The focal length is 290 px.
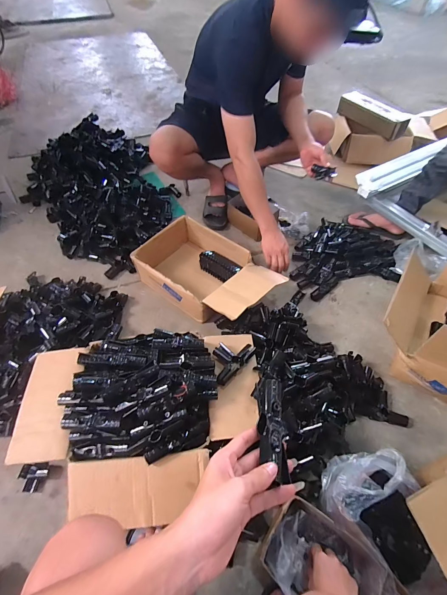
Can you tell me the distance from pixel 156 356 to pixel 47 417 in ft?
0.93

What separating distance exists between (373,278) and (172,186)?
1.00m

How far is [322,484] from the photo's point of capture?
660 millimetres

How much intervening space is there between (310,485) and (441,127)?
1779 millimetres

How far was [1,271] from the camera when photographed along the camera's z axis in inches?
42.24

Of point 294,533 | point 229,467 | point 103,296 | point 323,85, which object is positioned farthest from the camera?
point 323,85

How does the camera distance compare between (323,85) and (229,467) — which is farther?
(323,85)

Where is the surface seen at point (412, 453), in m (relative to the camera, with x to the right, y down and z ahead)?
(0.481, 0.397, 0.726)

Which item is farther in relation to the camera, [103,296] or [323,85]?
[323,85]

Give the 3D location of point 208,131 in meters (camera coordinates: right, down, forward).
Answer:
(-0.058, -0.656, 1.124)

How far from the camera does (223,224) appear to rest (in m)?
1.25

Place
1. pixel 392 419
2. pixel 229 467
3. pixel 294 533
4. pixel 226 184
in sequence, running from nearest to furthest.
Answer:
pixel 229 467 → pixel 294 533 → pixel 392 419 → pixel 226 184

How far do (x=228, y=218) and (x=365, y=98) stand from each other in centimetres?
99.2

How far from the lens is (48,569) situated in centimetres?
30.5

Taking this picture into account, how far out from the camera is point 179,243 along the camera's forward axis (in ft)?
3.72

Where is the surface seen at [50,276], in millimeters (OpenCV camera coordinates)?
(-661, -79, 1088)

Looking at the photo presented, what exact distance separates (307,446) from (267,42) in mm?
1101

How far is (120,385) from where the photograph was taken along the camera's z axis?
625mm

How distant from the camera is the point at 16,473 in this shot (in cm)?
70.3

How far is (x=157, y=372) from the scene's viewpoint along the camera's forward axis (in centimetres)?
64.5

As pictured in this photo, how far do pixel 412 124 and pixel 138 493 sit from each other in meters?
1.98

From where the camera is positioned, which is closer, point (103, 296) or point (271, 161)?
point (103, 296)

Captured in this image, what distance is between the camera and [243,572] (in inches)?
23.86
